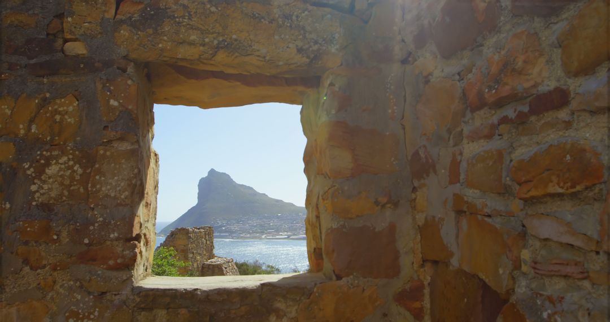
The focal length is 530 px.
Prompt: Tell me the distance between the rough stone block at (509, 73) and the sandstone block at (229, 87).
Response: 1.28 m.

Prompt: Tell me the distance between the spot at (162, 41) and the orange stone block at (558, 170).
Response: 1.71 m.

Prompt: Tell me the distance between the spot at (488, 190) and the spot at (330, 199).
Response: 0.69 m.

